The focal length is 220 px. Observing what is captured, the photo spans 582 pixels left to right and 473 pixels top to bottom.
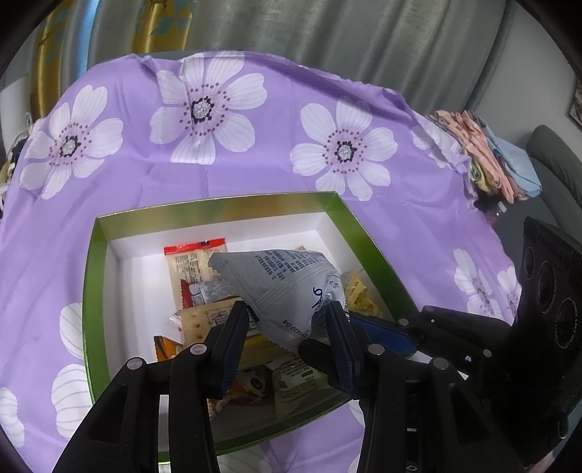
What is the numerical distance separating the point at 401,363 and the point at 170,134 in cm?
44.1

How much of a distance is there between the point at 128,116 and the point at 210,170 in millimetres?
208

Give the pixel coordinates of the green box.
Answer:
(91, 291)

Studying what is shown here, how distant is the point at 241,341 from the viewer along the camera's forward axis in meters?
0.094

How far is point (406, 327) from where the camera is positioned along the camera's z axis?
0.116 meters

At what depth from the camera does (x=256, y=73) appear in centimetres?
31.4

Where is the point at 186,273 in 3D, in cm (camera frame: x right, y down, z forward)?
(-10.2, 2.5, 20.5)

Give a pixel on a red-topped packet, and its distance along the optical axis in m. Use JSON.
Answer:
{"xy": [192, 262], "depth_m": 0.215}

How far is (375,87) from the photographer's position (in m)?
0.339

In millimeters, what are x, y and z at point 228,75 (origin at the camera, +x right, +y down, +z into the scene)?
(-109, -309, 301)

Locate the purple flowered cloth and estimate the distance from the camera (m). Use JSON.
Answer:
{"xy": [226, 170], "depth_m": 0.358}

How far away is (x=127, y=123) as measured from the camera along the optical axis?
0.941ft

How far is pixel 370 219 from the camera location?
365 millimetres

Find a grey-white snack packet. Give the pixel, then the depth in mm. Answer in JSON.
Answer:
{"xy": [280, 287], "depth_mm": 104}

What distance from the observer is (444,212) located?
0.480 meters

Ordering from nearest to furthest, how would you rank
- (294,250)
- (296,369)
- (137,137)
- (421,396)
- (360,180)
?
(421,396)
(294,250)
(296,369)
(137,137)
(360,180)

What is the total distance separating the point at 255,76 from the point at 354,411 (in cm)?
50.9

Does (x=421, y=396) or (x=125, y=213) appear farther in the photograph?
(x=125, y=213)

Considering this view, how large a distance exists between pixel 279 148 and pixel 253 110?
91 millimetres

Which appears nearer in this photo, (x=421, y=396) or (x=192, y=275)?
(x=421, y=396)

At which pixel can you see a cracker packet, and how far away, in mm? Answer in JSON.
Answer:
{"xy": [204, 323], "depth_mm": 144}

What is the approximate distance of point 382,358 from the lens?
0.069 metres
